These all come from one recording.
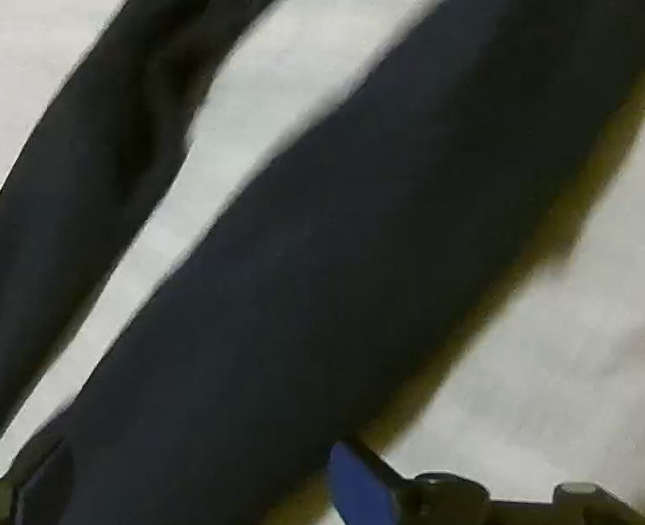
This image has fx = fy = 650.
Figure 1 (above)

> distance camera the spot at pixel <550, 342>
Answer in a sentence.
I'd estimate 17.9 cm.
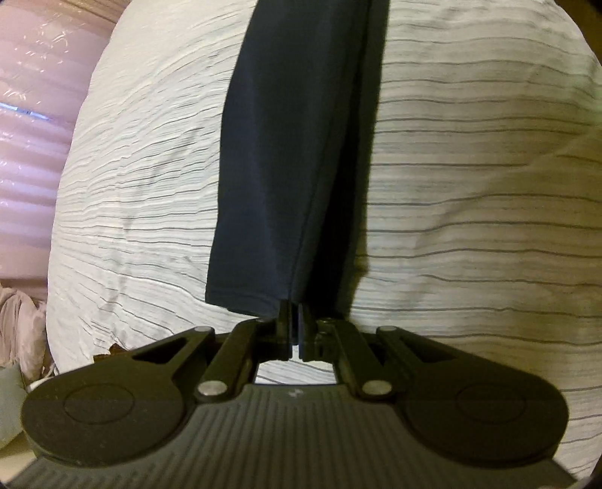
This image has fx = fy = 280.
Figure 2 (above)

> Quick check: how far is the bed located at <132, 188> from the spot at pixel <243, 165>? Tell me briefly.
~31.1 cm
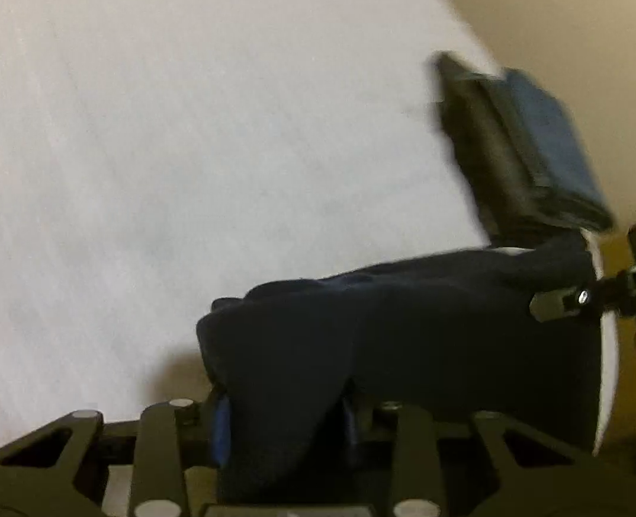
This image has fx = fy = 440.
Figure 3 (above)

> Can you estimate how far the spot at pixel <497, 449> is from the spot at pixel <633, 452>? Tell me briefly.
233.7 cm or so.
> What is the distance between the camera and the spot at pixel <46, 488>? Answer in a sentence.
The camera is 5.9 cm from the spot at pixel <46, 488>.
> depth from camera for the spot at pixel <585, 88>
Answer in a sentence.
That's 131.1 cm.
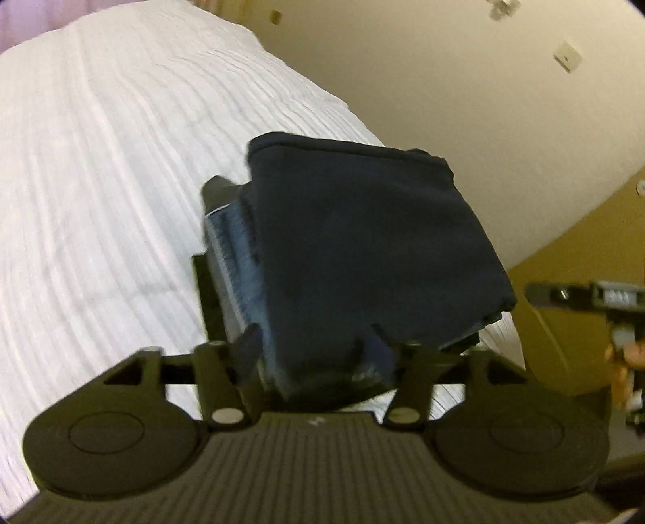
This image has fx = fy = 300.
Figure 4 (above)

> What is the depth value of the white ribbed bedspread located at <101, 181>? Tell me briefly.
32.1 cm or so.
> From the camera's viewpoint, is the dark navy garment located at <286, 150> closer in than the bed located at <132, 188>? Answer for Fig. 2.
yes
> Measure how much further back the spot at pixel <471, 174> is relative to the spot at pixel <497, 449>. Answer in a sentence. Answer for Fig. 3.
The spot at pixel <471, 174> sits 44.0 cm further back.
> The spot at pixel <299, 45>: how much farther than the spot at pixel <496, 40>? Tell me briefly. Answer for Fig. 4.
53.7 cm more distance.
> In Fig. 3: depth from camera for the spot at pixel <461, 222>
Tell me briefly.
About 45.9 cm from the camera.
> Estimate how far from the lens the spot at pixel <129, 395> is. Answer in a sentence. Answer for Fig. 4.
It's roughly 6.0 cm from the lens.
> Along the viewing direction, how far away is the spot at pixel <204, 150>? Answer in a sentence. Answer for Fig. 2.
The camera is 33.7 cm from the spot at pixel <204, 150>.
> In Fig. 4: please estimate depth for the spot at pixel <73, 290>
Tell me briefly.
Looks like 25.6 cm.
